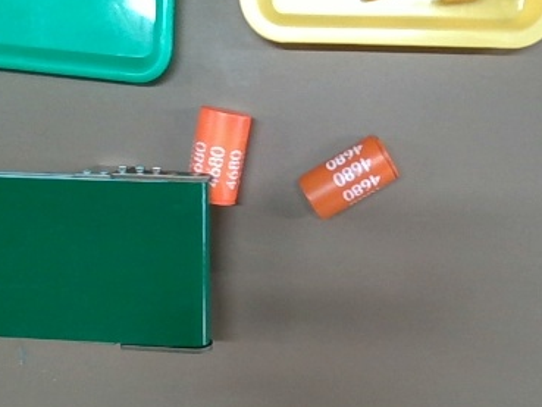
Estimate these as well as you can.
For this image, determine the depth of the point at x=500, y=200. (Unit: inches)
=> 20.8
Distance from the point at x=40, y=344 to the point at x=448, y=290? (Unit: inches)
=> 16.8
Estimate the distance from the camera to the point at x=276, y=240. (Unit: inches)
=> 21.8
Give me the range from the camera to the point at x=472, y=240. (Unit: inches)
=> 21.2
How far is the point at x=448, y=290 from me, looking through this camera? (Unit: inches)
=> 21.6
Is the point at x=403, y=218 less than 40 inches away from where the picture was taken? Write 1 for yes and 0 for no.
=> 1
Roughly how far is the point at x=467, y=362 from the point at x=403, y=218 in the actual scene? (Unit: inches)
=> 6.6
